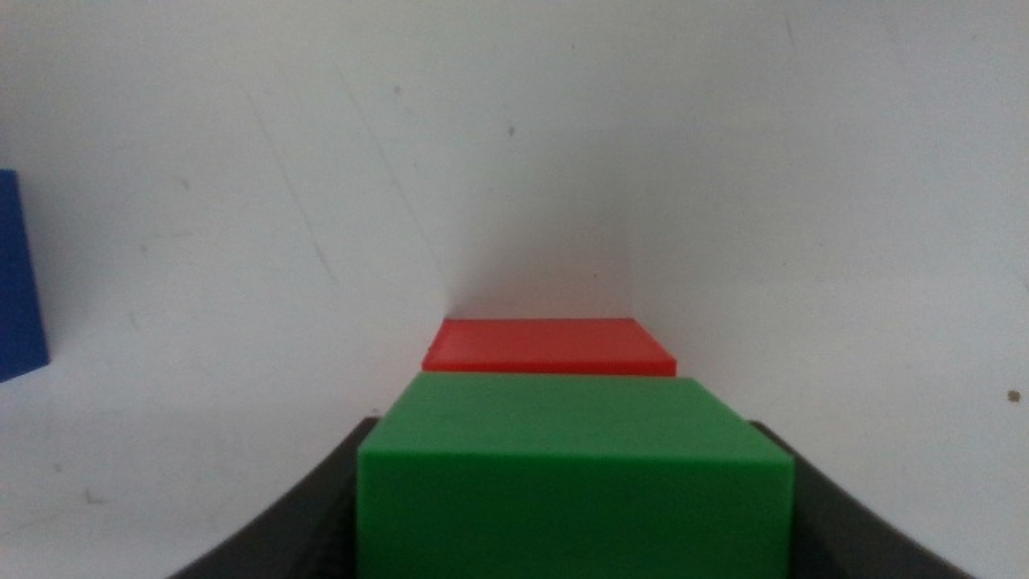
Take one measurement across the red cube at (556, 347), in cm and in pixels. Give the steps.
Physical size ~ 5.7 cm
Edges: (430, 347), (663, 347)
Size in pixels = 663 - 430 = 233 px
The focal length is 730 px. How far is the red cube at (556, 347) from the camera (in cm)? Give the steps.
Depth = focal length * physical size / size in pixels = 730 * 5.7 / 233 = 17.9 cm
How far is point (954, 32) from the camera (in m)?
0.179
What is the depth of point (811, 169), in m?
0.183
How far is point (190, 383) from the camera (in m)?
0.187
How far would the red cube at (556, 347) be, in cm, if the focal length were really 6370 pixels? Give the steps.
Depth = focal length * physical size / size in pixels = 6370 * 5.7 / 233 = 155.8 cm
